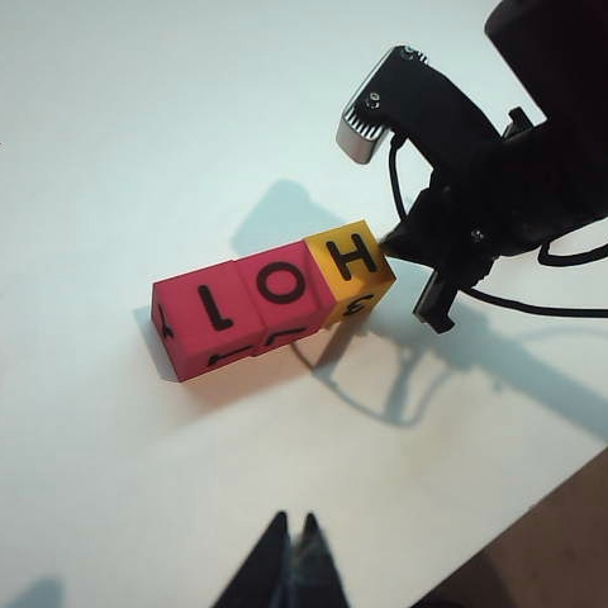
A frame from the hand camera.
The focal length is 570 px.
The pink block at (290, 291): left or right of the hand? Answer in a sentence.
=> The side of the gripper that the pink block at (290, 291) is on is the left.
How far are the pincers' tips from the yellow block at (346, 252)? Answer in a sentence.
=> The straight-line distance between the gripper tips and the yellow block at (346, 252) is 27.9 cm.
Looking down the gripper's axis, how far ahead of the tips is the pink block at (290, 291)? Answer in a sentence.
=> For the fingertips to be even with the pink block at (290, 291), the arm must advance 23.7 cm.
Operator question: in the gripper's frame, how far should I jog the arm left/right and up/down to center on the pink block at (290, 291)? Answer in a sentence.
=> Aligning the claw with the pink block at (290, 291) in the gripper's frame takes 2.9 cm left and 7.9 cm down.
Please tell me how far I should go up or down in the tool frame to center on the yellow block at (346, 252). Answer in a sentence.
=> The up/down offset of the yellow block at (346, 252) from the tool axis, in the tool frame, is 6.8 cm down.
